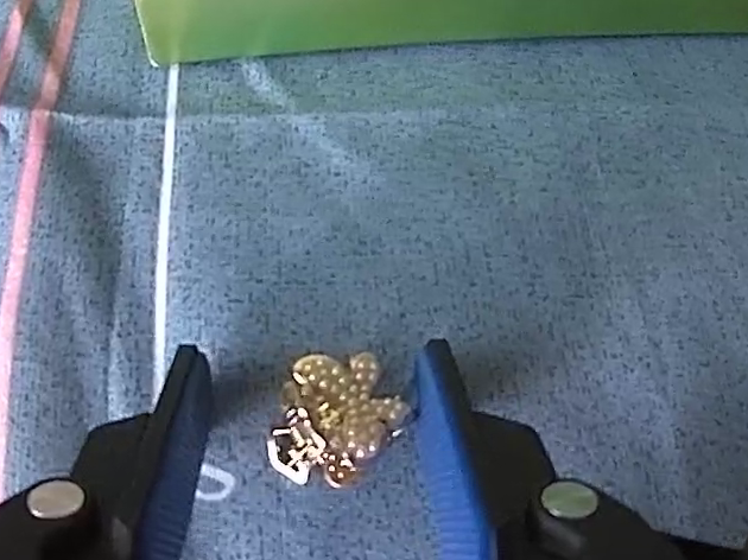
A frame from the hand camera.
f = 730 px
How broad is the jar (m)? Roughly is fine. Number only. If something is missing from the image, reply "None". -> None
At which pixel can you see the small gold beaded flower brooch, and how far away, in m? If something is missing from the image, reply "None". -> column 336, row 419, 0.12 metres
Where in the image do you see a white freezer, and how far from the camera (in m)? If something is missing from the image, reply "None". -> None
